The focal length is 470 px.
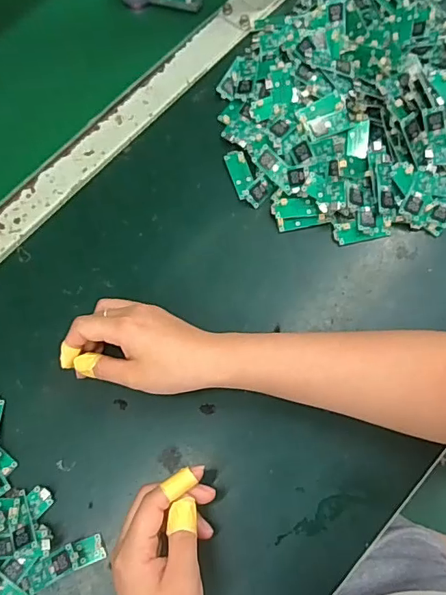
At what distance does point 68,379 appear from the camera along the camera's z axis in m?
0.396

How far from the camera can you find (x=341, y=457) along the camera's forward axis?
36.7cm

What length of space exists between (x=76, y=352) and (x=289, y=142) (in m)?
0.264

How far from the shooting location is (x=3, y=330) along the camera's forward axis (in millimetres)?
417

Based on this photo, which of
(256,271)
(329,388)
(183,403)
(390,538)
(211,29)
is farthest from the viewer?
(211,29)

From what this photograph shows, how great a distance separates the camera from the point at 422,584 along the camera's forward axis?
428mm

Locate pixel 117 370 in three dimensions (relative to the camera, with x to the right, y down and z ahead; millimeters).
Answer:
(-80, 57, 357)

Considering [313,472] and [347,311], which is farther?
[347,311]

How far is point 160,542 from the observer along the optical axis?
29.8 cm

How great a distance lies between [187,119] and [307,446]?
337 mm

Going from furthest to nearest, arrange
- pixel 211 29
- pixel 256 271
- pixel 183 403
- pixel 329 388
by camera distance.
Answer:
pixel 211 29 > pixel 256 271 > pixel 183 403 > pixel 329 388

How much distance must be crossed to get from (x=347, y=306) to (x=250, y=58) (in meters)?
0.272

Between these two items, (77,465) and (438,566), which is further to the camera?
(438,566)

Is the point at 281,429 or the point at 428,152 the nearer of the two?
the point at 281,429

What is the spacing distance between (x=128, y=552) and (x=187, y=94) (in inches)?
16.85

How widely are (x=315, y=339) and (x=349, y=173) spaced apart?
16.7cm

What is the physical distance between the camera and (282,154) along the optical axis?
0.451 metres

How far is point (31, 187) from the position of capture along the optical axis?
0.477 m

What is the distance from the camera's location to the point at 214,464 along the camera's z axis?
0.370m

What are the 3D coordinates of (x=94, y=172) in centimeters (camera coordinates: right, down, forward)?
(-12.4, -11.8, 48.0)

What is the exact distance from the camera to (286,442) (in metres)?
0.373

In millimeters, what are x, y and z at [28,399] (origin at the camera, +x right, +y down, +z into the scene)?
(-164, 87, 393)

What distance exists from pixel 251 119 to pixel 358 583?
47.3cm
